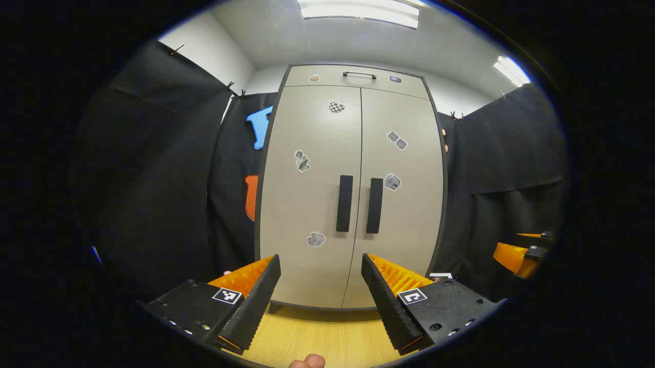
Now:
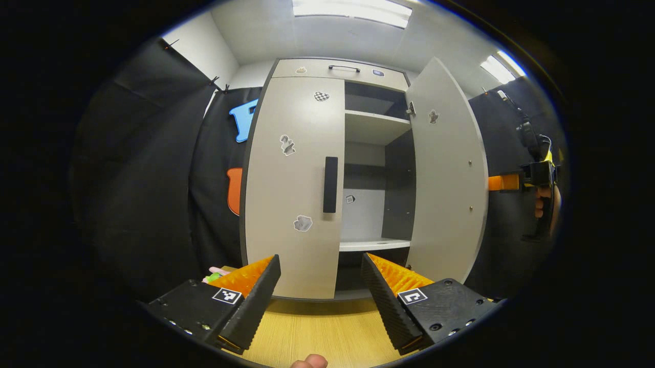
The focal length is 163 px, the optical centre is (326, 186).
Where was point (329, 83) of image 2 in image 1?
[344, 92]
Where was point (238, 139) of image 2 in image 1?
[256, 146]
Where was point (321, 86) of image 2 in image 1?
[335, 96]
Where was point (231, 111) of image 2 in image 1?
[248, 117]
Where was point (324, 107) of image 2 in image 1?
[340, 118]
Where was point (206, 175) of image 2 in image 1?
[225, 181]
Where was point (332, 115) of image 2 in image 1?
[348, 128]
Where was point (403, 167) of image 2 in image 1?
hidden
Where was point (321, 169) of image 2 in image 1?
[336, 188]
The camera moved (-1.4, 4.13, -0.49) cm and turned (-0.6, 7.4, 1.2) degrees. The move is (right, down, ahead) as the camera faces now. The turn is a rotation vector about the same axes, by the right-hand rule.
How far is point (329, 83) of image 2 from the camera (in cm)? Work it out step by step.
Same point in image 1: (344, 92)
Lens distortion: too large to triangulate
Estimated depth ≈ 41.4 cm
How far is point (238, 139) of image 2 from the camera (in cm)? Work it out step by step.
Same point in image 1: (256, 146)
Lens distortion: too large to triangulate
Estimated depth ≈ 82.8 cm
